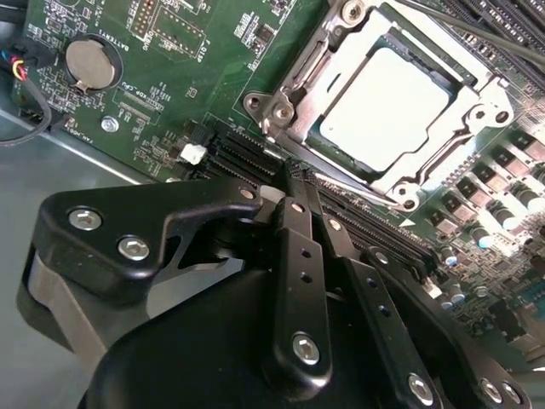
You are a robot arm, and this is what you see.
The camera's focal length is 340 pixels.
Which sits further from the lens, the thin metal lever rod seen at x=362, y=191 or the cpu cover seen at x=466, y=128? thin metal lever rod
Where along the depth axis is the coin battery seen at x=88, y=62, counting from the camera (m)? 0.138
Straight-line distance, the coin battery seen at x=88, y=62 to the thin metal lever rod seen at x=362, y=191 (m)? 0.136
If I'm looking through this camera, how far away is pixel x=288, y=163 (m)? 0.158
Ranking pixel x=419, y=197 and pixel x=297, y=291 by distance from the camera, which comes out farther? pixel x=419, y=197
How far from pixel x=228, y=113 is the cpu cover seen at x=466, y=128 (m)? 0.105
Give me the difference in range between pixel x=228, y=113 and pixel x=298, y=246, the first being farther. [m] 0.060
